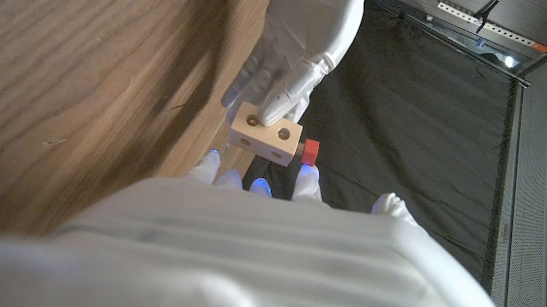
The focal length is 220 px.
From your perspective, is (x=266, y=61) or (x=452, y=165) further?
(x=452, y=165)

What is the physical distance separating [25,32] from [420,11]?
2.408 meters

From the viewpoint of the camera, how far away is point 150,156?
23.9cm

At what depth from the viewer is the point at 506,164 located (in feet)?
2.443

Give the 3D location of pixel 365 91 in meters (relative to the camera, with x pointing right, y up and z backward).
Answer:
(0.347, 0.216, -0.807)

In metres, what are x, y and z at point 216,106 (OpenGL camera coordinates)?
(-0.084, 0.065, -0.326)

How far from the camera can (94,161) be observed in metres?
0.179

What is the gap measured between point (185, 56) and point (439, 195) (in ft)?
2.725

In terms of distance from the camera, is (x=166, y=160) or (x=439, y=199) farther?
(x=439, y=199)

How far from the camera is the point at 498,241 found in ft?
2.153

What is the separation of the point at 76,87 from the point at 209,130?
0.193 m

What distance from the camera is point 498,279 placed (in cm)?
110.3

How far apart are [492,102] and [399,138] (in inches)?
17.52

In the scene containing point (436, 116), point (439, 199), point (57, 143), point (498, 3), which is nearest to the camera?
point (57, 143)

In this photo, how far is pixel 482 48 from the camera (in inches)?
67.48

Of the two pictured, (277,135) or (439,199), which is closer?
(277,135)

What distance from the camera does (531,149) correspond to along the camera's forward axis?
4.406 feet

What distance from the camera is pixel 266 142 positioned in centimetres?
17.1

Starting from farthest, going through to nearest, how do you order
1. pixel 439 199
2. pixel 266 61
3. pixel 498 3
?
pixel 498 3, pixel 439 199, pixel 266 61

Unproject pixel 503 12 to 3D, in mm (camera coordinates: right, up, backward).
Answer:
(1659, 942, -1517)

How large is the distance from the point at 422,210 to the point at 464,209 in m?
0.147

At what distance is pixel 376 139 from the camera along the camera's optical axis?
74.9cm

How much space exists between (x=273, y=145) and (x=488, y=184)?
0.930 m
